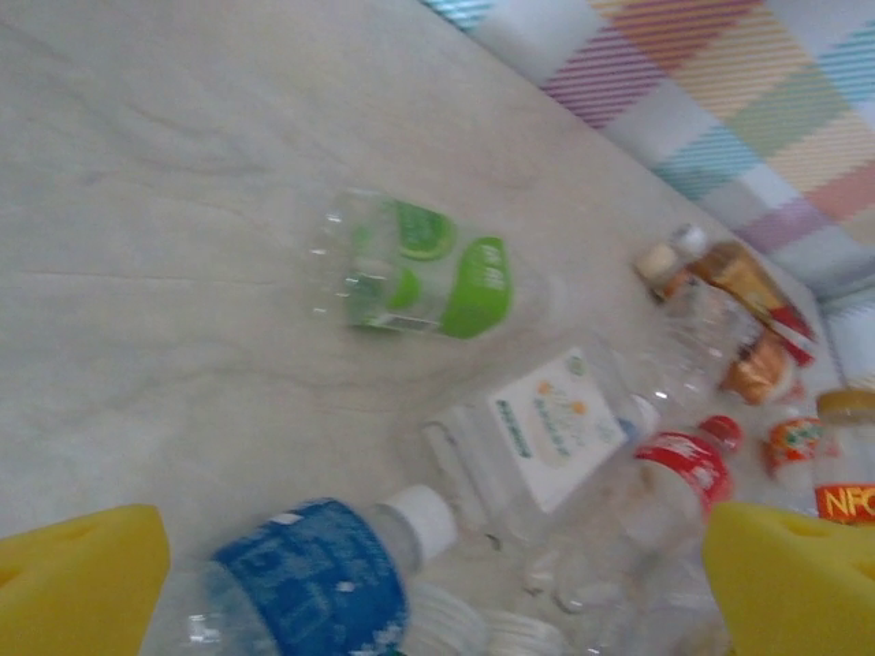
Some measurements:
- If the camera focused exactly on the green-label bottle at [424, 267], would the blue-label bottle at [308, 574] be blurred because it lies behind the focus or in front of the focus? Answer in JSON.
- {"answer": "in front of the focus"}
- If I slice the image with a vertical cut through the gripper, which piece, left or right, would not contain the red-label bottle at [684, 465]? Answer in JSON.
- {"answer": "left"}
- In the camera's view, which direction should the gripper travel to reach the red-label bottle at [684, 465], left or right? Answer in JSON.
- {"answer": "right"}
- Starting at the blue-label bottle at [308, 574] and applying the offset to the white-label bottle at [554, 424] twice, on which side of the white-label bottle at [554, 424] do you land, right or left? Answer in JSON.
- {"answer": "right"}
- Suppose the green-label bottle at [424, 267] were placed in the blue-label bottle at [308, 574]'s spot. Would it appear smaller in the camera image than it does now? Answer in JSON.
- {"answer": "no"}
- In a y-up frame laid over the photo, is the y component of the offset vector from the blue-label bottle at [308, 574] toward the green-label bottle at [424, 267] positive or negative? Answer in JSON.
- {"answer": "positive"}
